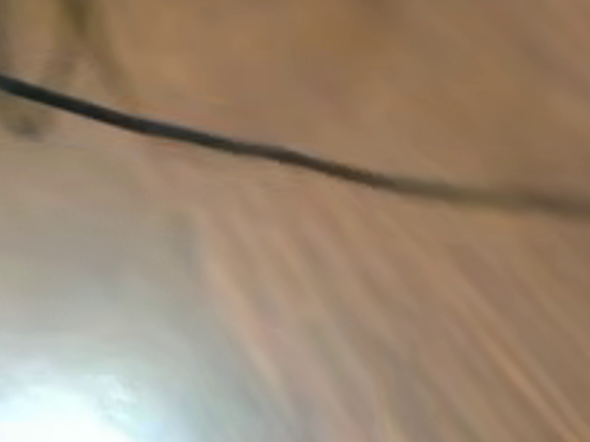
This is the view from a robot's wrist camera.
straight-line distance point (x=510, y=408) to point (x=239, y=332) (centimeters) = 11
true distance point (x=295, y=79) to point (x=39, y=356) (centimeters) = 17
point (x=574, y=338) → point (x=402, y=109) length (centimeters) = 11
